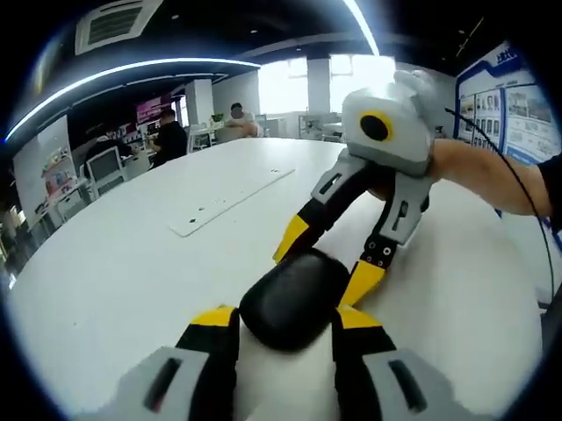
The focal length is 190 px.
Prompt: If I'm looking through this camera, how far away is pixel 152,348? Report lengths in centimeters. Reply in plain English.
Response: Approximately 9.7 centimetres.

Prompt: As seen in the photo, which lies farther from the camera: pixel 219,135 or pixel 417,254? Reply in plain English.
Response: Pixel 219,135 lies farther out.

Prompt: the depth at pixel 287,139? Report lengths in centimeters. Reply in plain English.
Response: The depth is 82.1 centimetres.

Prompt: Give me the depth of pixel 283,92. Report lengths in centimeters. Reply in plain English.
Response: Close to 413.2 centimetres.

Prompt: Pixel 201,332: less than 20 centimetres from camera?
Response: yes

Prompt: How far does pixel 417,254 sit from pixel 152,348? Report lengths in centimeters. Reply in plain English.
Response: It comes to 28.6 centimetres.

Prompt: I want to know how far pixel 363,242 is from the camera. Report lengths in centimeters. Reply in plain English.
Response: 20.2 centimetres, roughly.

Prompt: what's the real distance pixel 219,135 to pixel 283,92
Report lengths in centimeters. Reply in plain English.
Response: It comes to 241.1 centimetres.

